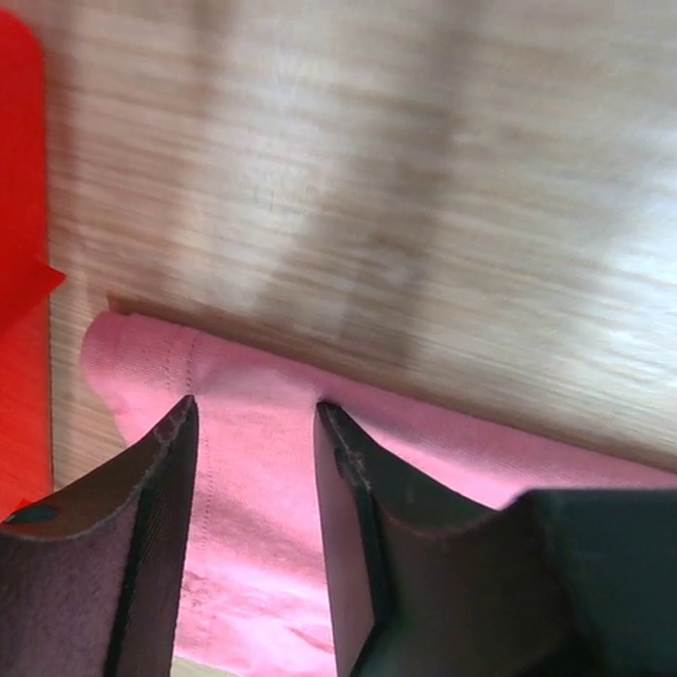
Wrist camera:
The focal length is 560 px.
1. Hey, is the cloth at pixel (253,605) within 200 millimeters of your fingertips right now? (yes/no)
Yes.
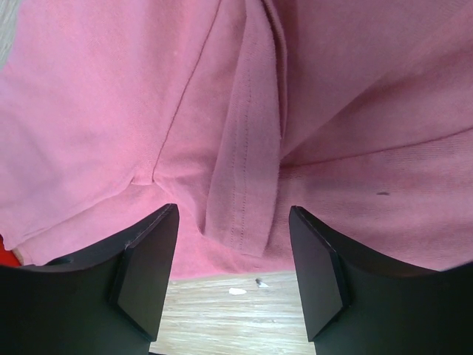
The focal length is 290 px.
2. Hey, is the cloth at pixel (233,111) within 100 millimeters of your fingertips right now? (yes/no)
Yes.
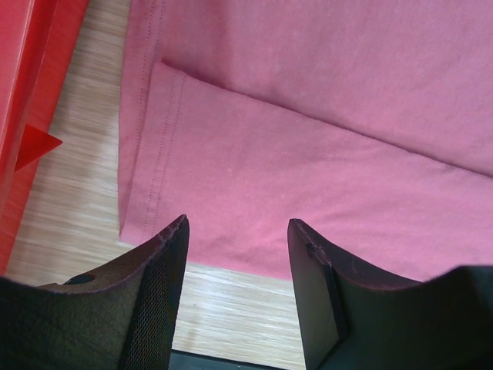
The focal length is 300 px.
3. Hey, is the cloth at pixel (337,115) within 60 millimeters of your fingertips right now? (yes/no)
No.
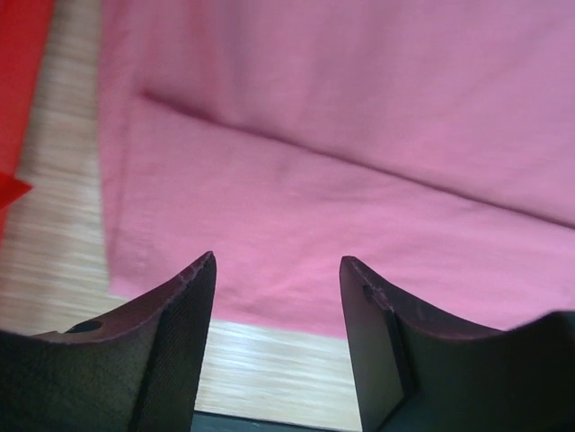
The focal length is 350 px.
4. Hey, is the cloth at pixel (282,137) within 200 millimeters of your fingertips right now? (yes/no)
Yes.
